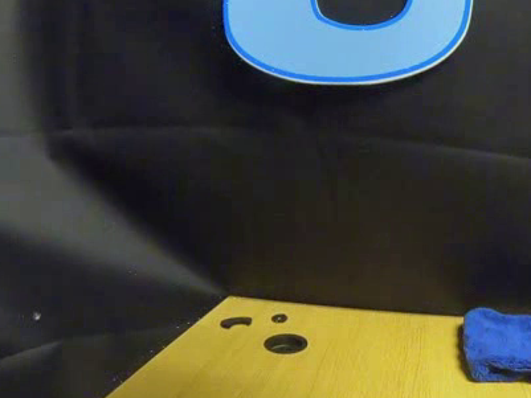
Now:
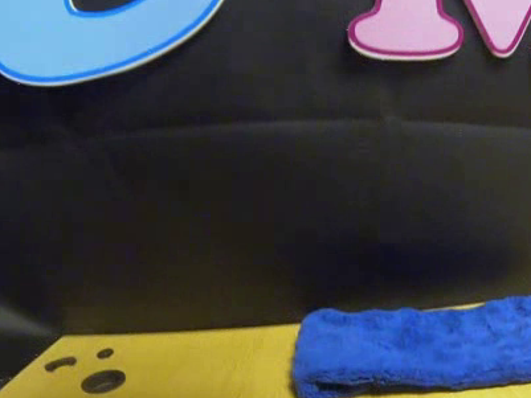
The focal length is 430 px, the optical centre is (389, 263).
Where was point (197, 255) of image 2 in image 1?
[394, 248]
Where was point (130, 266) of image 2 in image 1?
[328, 248]
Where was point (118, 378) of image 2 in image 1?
[298, 342]
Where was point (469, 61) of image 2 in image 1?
out of view
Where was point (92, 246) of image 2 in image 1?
[296, 225]
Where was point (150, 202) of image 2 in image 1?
[366, 198]
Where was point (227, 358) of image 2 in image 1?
[399, 338]
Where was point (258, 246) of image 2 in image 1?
[449, 249]
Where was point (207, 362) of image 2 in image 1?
[381, 339]
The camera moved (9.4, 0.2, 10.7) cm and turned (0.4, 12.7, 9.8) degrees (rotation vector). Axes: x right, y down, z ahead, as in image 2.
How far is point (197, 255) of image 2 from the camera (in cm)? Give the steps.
In image 1: (394, 248)
Lens distortion: too large to triangulate
Depth by eye ≈ 45.1 cm
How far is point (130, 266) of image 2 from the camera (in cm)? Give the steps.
In image 1: (328, 248)
Lens distortion: too large to triangulate
Depth by eye ≈ 43.8 cm
